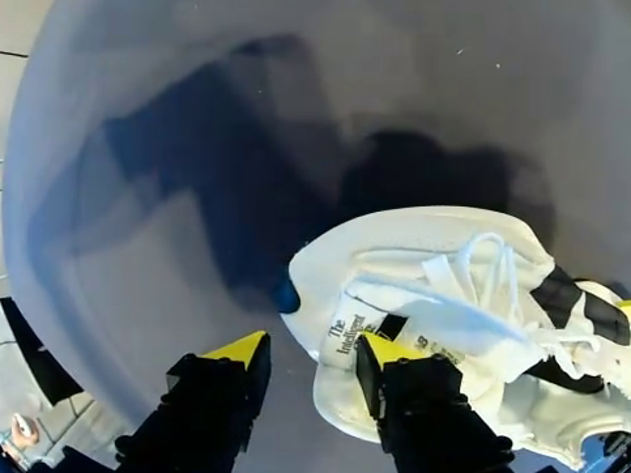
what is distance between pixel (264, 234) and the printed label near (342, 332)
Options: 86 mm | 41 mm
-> 86 mm
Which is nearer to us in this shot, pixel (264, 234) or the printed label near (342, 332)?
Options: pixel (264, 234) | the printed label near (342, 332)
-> the printed label near (342, 332)
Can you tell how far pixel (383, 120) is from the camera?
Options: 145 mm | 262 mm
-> 145 mm
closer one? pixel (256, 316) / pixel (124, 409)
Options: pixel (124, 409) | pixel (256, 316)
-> pixel (256, 316)
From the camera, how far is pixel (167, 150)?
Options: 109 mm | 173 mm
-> 173 mm
